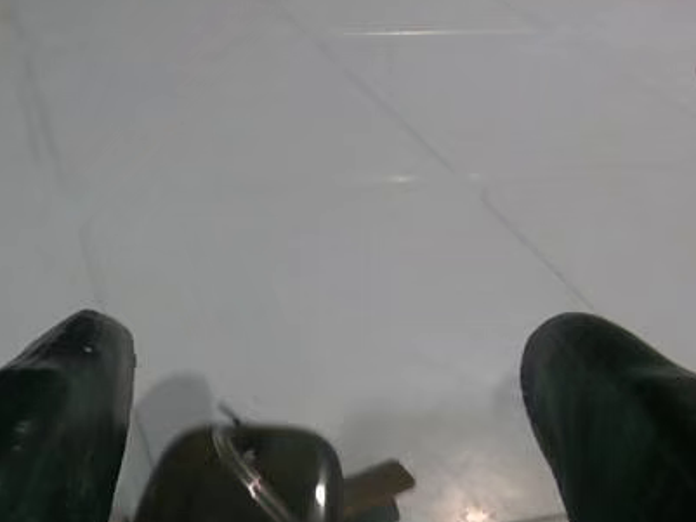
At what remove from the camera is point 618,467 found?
0.08 meters

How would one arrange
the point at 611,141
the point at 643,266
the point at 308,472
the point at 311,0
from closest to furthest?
the point at 308,472 → the point at 643,266 → the point at 611,141 → the point at 311,0

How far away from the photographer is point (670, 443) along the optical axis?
7.0cm

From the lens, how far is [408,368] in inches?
5.90

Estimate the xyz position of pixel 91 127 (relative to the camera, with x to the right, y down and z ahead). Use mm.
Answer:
(-79, -41, 212)

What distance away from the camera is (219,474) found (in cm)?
10.4

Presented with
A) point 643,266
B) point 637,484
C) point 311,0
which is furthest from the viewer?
point 311,0

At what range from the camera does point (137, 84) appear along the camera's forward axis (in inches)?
9.38

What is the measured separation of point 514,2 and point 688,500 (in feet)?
1.05

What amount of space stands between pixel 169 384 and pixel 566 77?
0.693 ft

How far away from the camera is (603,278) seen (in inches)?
7.25

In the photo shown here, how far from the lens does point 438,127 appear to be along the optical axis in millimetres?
237

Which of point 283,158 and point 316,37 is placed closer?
point 283,158

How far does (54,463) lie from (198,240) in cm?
11.3

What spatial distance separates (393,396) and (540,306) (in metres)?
0.05

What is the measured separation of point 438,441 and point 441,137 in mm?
123

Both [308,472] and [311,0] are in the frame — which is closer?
[308,472]

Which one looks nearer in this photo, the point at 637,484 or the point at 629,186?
the point at 637,484

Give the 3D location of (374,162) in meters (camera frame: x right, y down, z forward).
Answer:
(0.007, -0.030, 0.216)

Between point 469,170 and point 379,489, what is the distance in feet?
0.40

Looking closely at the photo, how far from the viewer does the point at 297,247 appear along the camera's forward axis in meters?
0.18

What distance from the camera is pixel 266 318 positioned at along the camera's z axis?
156 mm

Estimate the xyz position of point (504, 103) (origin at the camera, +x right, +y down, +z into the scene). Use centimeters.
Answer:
(5.5, -5.6, 25.8)
